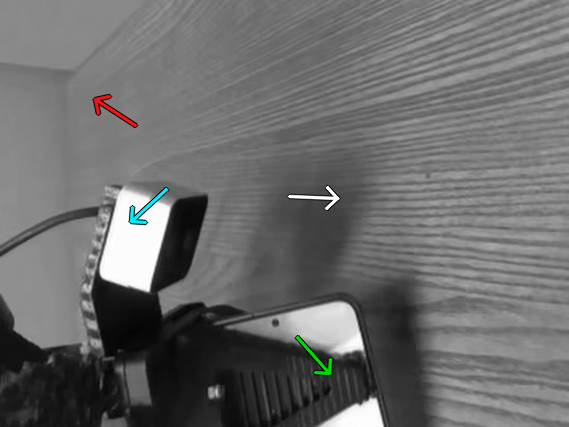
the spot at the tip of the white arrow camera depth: 299 mm
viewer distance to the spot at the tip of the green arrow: 226 mm
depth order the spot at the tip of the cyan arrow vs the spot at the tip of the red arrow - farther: The spot at the tip of the red arrow
